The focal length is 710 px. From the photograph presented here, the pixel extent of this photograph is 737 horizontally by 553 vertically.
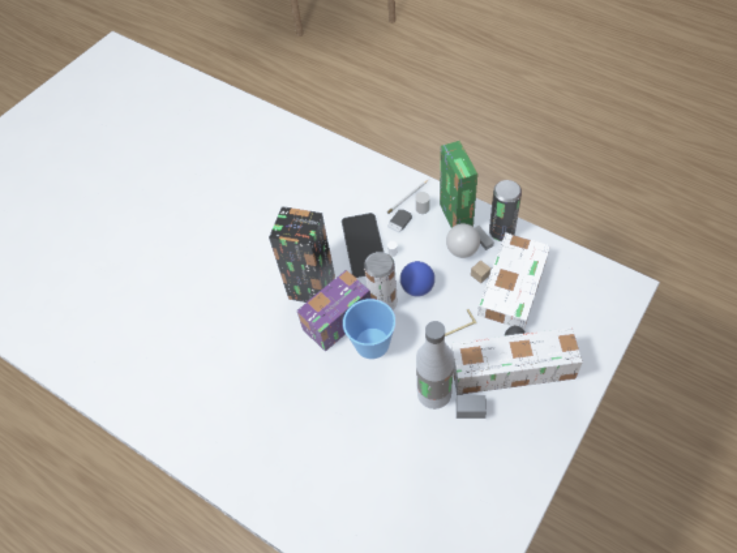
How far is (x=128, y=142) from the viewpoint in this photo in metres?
1.614

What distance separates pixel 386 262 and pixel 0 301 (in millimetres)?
753

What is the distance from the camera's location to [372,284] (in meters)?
1.249

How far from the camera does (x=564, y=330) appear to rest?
1.207 meters

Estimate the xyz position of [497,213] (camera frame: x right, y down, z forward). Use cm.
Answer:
(24.5, -12.0, 132.8)

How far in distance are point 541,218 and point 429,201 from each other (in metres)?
0.967

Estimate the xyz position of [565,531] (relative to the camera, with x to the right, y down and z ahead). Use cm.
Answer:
(49.3, 63.7, 177.1)

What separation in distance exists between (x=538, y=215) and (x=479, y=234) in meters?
0.971

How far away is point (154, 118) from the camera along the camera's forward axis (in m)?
1.652

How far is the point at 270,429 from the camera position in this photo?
1.227 m

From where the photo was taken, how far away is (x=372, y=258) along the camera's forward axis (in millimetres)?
1238

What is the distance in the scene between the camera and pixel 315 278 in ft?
4.164

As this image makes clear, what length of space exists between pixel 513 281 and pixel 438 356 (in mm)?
295

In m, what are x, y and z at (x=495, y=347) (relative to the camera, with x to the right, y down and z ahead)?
(0.215, 0.121, 1.200)

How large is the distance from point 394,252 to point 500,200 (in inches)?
9.15

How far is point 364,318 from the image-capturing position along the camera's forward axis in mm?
1288

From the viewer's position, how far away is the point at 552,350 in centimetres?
118.9
